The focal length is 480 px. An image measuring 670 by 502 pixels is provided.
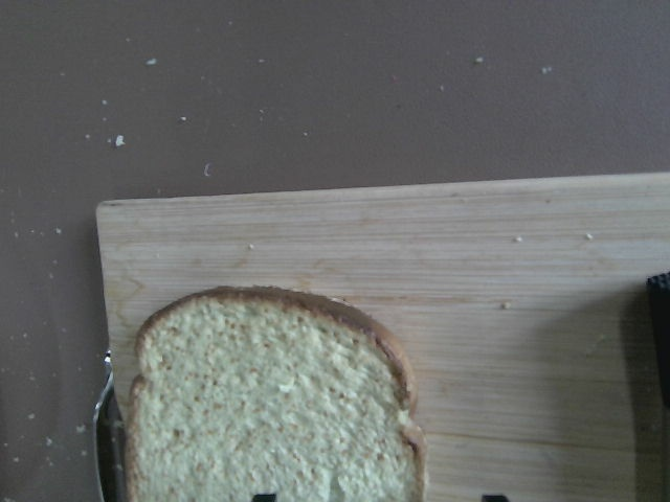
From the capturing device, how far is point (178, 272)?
0.623 ft

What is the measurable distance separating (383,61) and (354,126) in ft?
0.084

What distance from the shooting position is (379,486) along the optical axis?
15.8 cm

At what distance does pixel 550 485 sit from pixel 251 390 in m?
0.104

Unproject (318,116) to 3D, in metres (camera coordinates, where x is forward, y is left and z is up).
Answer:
(0.187, 0.007, 0.051)

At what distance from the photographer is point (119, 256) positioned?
7.74 inches

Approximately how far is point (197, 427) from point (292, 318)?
55 millimetres

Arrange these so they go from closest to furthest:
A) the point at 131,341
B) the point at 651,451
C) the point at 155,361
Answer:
1. the point at 651,451
2. the point at 155,361
3. the point at 131,341

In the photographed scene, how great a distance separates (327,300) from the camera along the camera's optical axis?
0.167m

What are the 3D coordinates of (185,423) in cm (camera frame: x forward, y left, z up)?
(17.4, 5.4, -6.3)

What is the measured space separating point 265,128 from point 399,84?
55mm

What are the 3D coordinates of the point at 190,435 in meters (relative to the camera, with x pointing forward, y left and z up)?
(0.174, 0.053, -0.067)

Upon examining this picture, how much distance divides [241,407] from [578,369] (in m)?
0.112

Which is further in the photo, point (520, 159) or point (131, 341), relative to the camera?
point (131, 341)

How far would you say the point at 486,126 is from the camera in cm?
17.1

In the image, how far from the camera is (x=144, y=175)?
210 millimetres

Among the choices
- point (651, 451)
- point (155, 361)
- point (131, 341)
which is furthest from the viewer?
point (131, 341)

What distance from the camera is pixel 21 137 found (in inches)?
8.89

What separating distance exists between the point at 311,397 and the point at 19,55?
0.670 ft

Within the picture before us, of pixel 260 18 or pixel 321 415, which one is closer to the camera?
pixel 321 415

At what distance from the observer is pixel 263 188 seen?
0.642 ft

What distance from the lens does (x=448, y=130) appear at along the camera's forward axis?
17.4cm

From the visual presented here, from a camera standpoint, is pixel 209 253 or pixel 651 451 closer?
pixel 651 451
